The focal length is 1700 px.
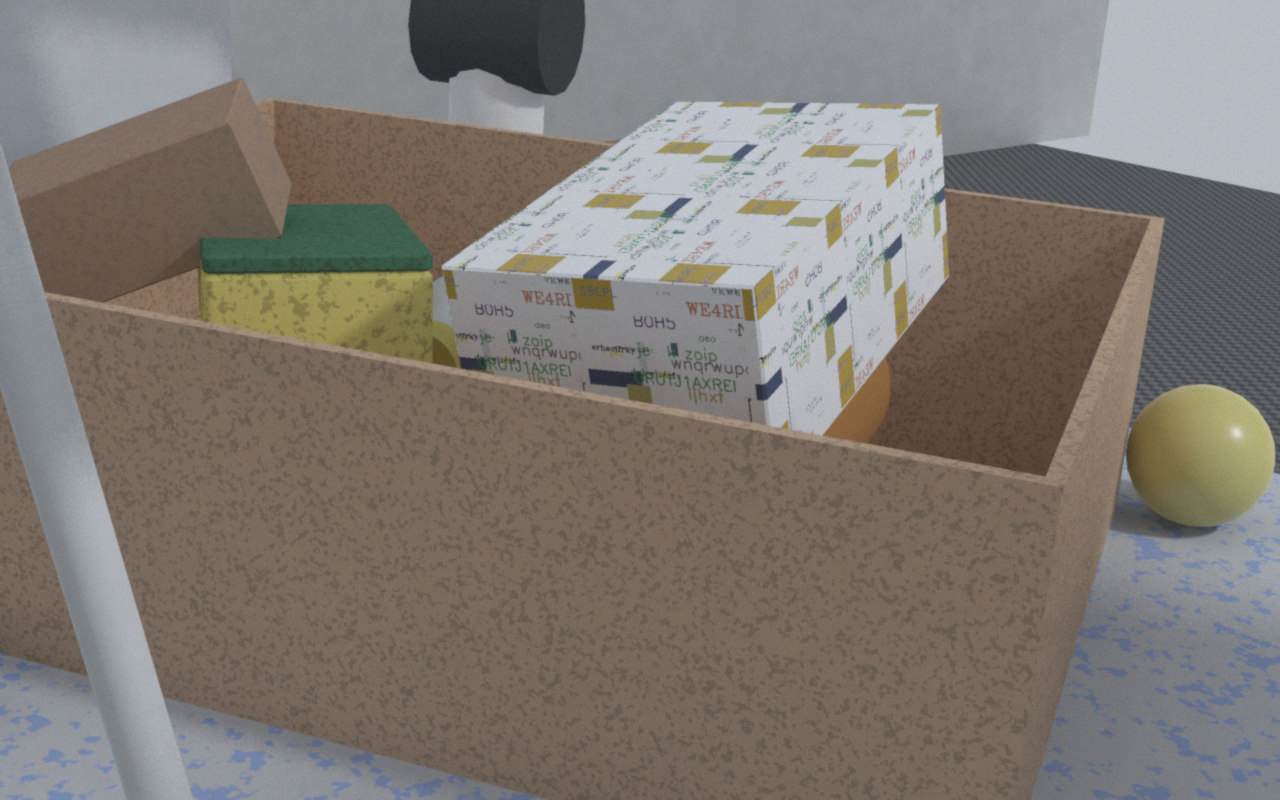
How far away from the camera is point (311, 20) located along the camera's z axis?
3728 millimetres

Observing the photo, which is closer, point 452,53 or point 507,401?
point 507,401

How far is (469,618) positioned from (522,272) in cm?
9.7

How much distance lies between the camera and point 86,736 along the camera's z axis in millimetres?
489

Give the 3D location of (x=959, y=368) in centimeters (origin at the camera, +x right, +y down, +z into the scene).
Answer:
(13.2, -1.3, 70.1)

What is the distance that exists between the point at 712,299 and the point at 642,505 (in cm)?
5.9

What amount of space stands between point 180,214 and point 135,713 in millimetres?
274

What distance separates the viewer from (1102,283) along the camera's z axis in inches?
26.37

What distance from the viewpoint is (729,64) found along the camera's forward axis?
4.59m

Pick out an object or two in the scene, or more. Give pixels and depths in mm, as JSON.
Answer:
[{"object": "box", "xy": [150, 194], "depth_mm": 557}]

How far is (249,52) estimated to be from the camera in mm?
3654

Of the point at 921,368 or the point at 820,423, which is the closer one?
the point at 820,423

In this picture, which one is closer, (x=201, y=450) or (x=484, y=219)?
(x=201, y=450)

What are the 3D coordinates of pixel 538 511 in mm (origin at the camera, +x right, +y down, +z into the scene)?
(-27, 29, 445)

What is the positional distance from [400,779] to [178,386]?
0.13 meters

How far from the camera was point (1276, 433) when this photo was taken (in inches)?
121.84

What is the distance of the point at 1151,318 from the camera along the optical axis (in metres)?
3.75

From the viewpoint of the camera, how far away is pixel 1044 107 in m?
5.57
